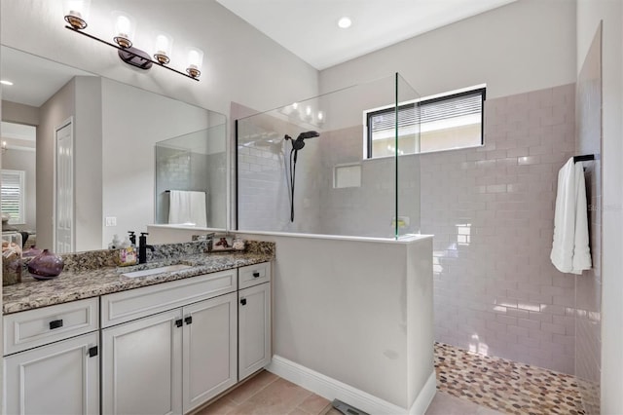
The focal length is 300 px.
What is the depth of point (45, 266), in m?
1.502
